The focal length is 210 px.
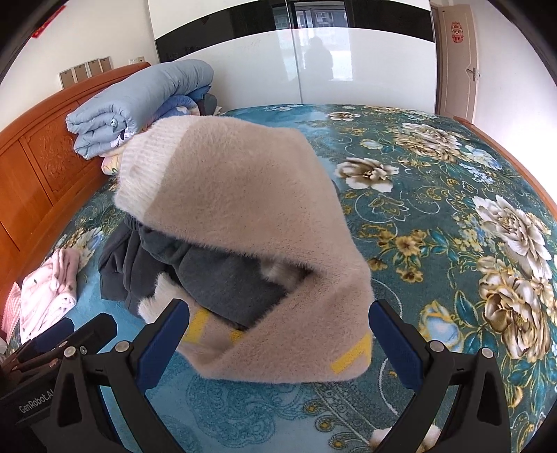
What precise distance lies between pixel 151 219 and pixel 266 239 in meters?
0.14

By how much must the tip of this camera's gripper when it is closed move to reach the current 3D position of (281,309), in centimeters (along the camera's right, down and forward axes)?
(0.4, 3.0, 6.4)

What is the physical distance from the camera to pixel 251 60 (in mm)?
1099

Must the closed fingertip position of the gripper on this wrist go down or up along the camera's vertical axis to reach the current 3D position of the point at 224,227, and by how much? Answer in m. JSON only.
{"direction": "up", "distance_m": 0.049}

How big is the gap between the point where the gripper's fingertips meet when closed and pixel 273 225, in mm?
82

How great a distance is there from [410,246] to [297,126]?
682 mm

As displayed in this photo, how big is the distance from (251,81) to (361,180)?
1321 mm

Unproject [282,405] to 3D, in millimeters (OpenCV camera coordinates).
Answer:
(7, 182, 181)

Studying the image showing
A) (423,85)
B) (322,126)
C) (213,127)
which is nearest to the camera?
(213,127)

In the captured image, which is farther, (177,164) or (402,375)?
(177,164)

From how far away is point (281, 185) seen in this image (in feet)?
0.67

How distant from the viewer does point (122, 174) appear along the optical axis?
205mm

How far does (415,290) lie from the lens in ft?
0.81

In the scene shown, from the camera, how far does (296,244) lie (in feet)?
0.60

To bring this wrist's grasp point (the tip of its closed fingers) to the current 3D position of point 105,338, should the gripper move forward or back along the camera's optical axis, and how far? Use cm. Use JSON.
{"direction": "back", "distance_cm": 3.4}

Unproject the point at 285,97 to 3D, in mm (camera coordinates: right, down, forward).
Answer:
(67, -1020, 1289)

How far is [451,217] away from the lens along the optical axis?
322mm

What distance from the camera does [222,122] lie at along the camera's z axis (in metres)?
0.22

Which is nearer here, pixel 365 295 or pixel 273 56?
pixel 365 295

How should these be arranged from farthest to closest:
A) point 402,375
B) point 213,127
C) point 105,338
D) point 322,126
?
point 322,126 → point 213,127 → point 105,338 → point 402,375

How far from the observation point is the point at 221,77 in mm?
1203

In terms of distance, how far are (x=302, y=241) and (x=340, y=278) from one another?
49mm

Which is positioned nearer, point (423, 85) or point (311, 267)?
point (311, 267)

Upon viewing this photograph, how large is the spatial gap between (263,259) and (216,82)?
1.62 meters

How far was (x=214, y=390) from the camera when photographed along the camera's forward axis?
0.664 ft

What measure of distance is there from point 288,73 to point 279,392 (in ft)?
5.38

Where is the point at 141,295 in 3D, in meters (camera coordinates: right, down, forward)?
(-0.194, 0.080, 0.255)
